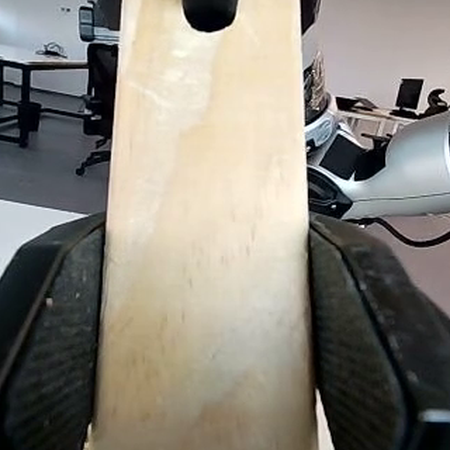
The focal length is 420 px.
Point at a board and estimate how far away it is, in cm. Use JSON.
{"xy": [204, 418], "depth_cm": 7.5}
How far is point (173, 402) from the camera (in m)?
0.07
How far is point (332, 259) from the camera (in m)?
0.07
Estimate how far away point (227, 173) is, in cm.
8.5
